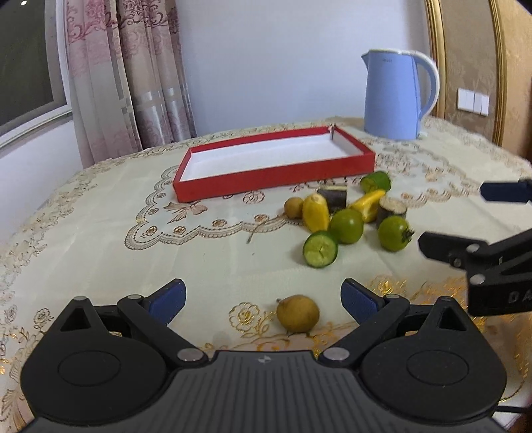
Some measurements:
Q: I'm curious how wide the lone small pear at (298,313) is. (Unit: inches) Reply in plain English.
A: Probably around 1.3 inches.
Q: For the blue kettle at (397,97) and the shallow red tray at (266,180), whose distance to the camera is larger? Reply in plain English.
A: The blue kettle is more distant.
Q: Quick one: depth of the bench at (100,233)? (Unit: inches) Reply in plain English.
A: Estimated at 12.6 inches.
